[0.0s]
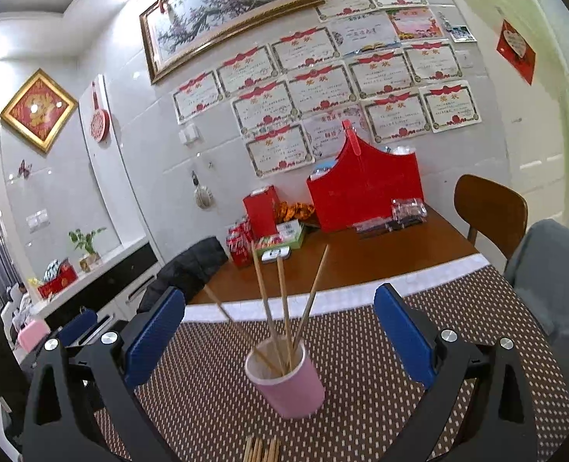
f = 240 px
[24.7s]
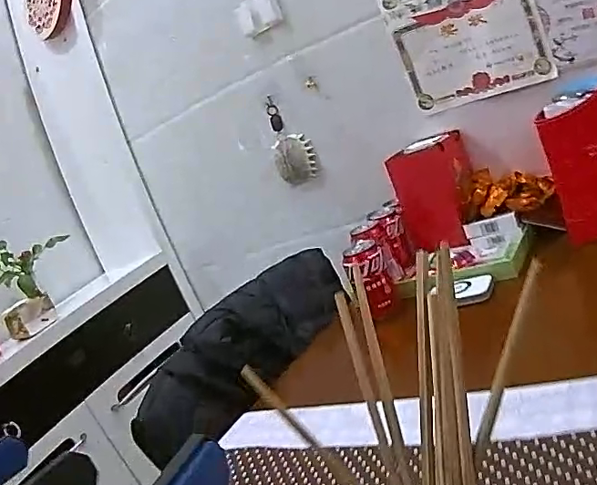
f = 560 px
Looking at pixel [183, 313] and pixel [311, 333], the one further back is pixel [183, 313].
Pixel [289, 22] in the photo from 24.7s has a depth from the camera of 1.127 m.
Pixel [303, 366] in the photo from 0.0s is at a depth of 0.249 m.
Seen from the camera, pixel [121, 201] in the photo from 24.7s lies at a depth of 1.584 m.
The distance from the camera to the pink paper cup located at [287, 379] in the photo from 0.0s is 0.232 m.
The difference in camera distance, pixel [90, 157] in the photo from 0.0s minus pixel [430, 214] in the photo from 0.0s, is 0.520 m.
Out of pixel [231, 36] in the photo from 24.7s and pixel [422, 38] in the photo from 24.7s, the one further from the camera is pixel [231, 36] in the photo from 24.7s.
